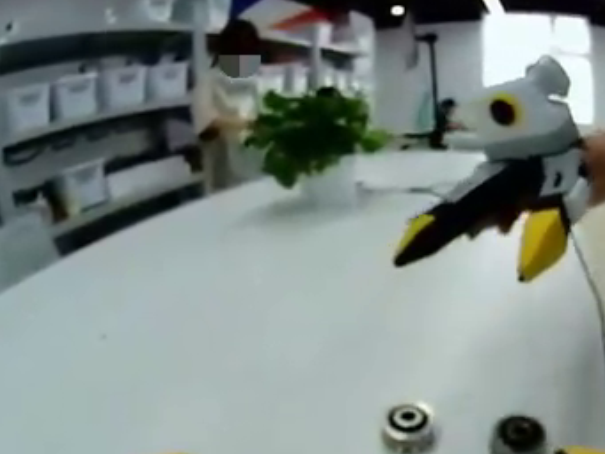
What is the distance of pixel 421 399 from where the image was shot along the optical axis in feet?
0.912

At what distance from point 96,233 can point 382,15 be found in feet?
14.283

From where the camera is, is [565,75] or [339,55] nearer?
[565,75]

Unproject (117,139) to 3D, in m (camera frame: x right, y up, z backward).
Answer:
(-1.396, 0.690, -2.549)

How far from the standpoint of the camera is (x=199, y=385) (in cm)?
34.2

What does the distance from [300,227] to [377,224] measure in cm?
16.4

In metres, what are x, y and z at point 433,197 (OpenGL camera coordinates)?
(0.334, 0.081, -0.931)

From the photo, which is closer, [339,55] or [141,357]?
[141,357]

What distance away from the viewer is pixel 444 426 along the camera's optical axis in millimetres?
245

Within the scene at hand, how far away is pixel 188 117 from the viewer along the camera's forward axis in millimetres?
2862

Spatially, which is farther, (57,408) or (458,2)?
(458,2)

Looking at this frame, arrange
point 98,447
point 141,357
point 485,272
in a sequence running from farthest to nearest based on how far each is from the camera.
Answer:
point 485,272 → point 141,357 → point 98,447

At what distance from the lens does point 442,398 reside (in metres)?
0.275

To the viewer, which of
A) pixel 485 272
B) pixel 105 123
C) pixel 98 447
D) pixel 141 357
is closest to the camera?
pixel 98 447

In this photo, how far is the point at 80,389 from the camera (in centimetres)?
35.3

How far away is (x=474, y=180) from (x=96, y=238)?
2617mm

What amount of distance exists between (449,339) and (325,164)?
0.588 m

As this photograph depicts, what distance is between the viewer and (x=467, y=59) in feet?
14.315

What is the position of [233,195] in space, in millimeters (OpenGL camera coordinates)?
(-245, 112, -1317)

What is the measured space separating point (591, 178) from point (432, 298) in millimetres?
262

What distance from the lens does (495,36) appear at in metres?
4.111

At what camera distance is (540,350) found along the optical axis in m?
0.303

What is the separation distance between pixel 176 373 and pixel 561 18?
5.535 m
